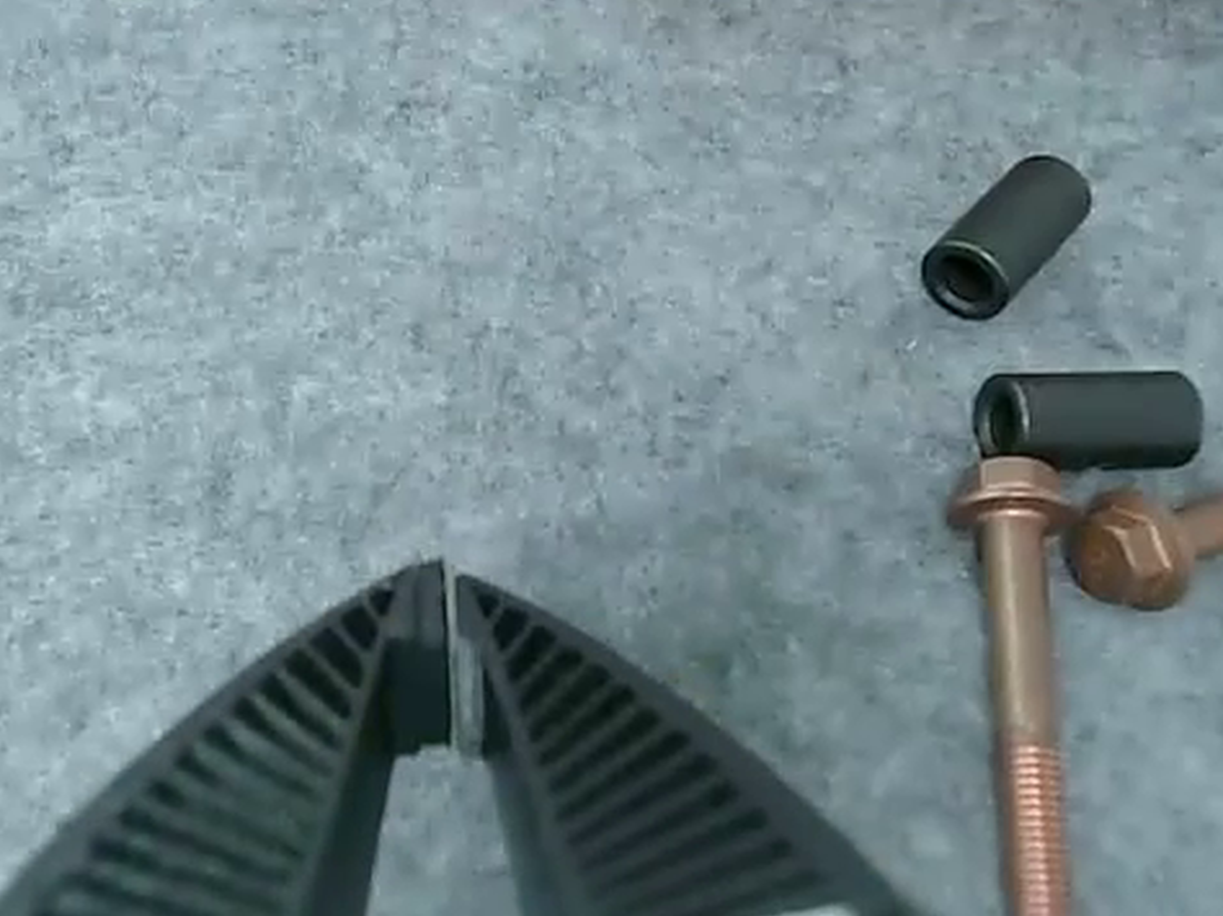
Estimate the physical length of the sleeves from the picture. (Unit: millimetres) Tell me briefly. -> Looks like 38mm.
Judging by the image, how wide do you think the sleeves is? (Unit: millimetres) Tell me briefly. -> Maybe 18mm.
